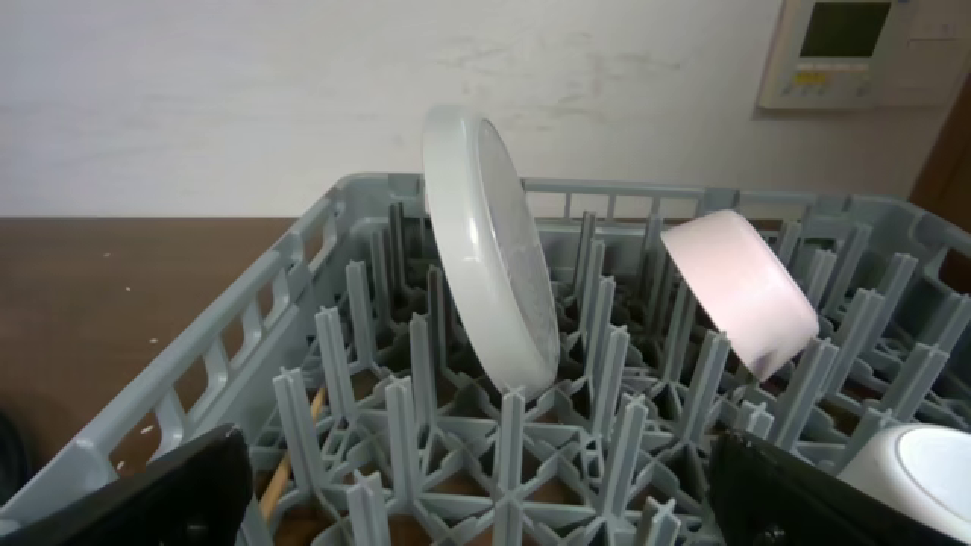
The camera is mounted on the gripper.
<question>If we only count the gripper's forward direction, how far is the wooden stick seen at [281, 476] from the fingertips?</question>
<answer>119mm</answer>
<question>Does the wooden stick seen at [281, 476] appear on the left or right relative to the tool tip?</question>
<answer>left</answer>
